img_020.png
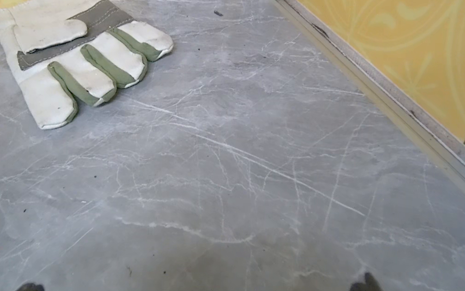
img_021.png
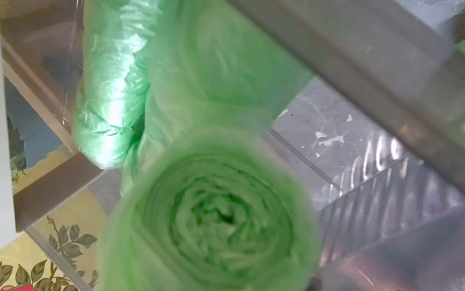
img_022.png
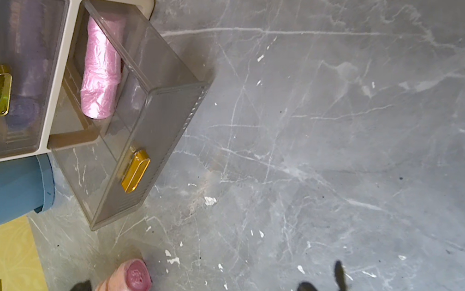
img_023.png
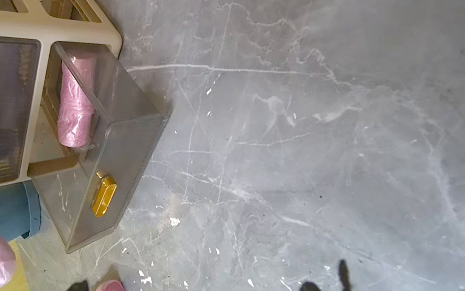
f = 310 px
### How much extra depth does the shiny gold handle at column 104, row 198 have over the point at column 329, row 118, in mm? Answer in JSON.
{"estimate_mm": 92}

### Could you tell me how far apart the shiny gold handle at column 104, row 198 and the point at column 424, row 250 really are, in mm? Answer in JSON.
{"estimate_mm": 255}

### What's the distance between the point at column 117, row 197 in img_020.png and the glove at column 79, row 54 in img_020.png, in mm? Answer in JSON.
{"estimate_mm": 165}

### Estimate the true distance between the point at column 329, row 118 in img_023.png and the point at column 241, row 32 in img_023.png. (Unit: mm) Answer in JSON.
{"estimate_mm": 88}

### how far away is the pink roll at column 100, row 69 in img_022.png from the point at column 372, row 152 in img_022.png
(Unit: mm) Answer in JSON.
{"estimate_mm": 257}

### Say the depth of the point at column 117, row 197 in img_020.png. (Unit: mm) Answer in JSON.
{"estimate_mm": 207}

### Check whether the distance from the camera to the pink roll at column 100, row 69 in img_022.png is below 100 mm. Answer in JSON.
{"estimate": false}

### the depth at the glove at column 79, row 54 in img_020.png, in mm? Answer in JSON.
{"estimate_mm": 291}

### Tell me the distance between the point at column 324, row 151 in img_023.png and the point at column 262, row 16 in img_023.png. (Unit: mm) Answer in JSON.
{"estimate_mm": 97}

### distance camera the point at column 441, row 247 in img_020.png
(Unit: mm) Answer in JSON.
{"estimate_mm": 201}

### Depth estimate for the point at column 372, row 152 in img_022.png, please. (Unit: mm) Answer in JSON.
{"estimate_mm": 206}

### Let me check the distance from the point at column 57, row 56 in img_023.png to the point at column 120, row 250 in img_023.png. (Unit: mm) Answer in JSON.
{"estimate_mm": 238}

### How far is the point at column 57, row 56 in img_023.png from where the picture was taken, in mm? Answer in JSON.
{"estimate_mm": 300}

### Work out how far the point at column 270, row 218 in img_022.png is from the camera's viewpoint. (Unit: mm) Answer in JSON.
{"estimate_mm": 260}

